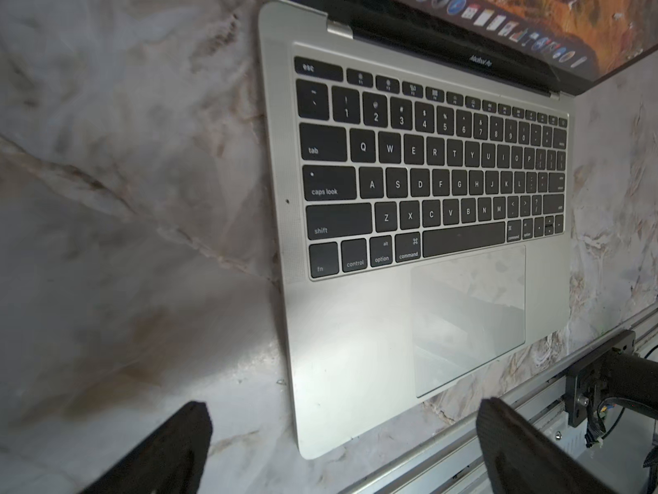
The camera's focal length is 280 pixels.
Prompt: What horizontal-and-vertical displacement aligns the gripper with the laptop lid in millimetres? Answer in JSON. Positive means left and down.
Response: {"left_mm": -137, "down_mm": -123}

